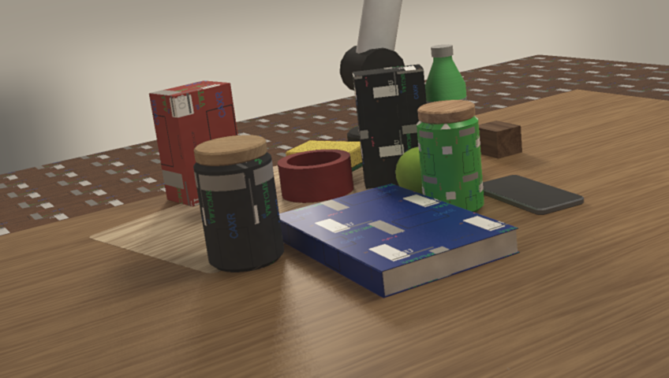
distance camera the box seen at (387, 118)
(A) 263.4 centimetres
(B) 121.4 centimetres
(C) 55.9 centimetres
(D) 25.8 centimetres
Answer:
B
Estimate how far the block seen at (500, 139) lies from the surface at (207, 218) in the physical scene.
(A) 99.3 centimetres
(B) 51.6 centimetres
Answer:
B
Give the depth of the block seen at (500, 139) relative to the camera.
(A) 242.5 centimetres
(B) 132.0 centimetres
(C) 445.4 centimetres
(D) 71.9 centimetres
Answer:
B
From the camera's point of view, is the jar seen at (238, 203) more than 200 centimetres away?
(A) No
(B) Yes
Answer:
A
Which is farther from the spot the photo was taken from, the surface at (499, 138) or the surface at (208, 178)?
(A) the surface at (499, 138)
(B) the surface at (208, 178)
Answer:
A
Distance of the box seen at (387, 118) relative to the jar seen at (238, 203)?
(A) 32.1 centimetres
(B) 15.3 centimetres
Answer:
A
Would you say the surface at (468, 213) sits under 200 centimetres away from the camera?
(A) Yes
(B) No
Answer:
A
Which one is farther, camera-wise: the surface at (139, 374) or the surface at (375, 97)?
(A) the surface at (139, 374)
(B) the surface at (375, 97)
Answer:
B
